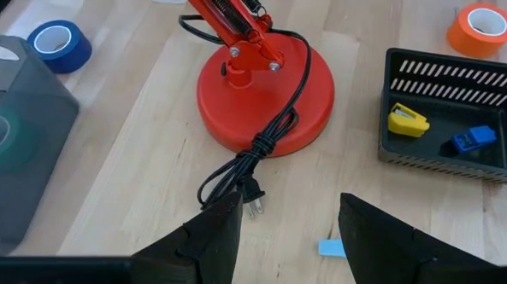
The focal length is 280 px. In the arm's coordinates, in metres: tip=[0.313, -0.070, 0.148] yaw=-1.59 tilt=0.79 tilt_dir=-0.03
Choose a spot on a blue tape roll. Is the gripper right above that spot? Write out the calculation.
Blue tape roll: pixel (60, 44)
Going straight down, the gripper lands at: (272, 250)
Offset right in the image ≈ -0.248 m
Offset up in the image ≈ 0.226 m
Image right, in the arm's axes = (cos(yaw), sin(yaw)) = (cos(-1.59), sin(-1.59)) = (-0.019, -1.000)
Image up, in the arm's axes = (-sin(yaw), cos(yaw)) = (1.000, -0.019)
Move = offset right × image right + offset up × image up = -0.248 × (-0.019, -1.000) + 0.226 × (1.000, -0.019) = (0.231, 0.244) m
Goal = tip + move = (0.313, -0.070) + (0.231, 0.244) = (0.544, 0.174) m
Distance to move = √(0.231² + 0.244²) = 0.336 m
Lined up (within 0.02 m)? 0.336 ≥ 0.02, so no
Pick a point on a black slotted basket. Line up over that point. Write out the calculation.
Black slotted basket: pixel (453, 115)
Going straight down, the gripper lands at: (272, 250)
Offset right in the image ≈ 0.197 m
Offset up in the image ≈ 0.138 m
Image right, in the arm's axes = (cos(yaw), sin(yaw)) = (cos(-1.59), sin(-1.59)) = (-0.019, -1.000)
Image up, in the arm's axes = (-sin(yaw), cos(yaw)) = (1.000, -0.019)
Move = offset right × image right + offset up × image up = 0.197 × (-0.019, -1.000) + 0.138 × (1.000, -0.019) = (0.134, -0.200) m
Goal = tip + move = (0.313, -0.070) + (0.134, -0.200) = (0.447, -0.270) m
Distance to move = √(0.134² + (-0.200)²) = 0.241 m
Lined up already (within 0.02 m)? 0.241 ≥ 0.02, so no
